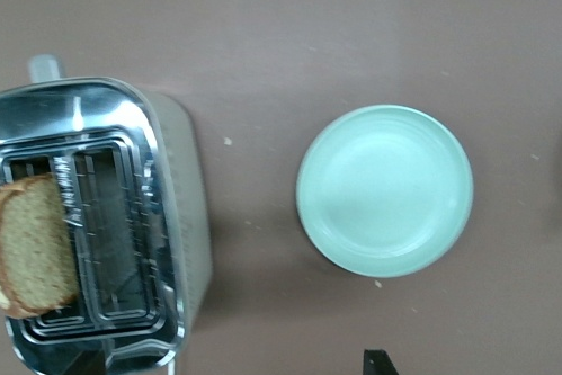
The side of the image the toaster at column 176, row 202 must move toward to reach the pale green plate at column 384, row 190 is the right.
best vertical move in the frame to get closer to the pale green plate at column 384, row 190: up
